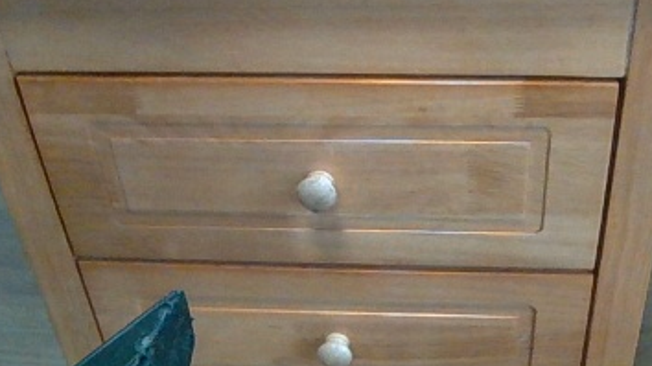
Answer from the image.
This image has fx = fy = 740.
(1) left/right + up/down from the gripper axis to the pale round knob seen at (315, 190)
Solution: left 3.0 inches, down 7.3 inches
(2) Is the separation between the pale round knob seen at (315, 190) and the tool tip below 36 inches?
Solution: yes
